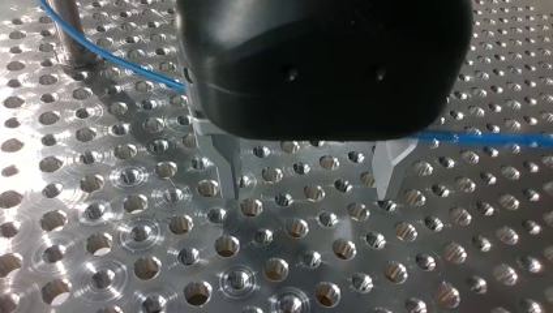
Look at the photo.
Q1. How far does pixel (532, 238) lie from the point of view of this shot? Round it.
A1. 7 in.

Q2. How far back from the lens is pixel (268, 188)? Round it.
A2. 7 in.

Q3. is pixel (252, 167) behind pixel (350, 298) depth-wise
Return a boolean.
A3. True

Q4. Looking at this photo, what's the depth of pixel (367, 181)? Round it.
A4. 7 in.

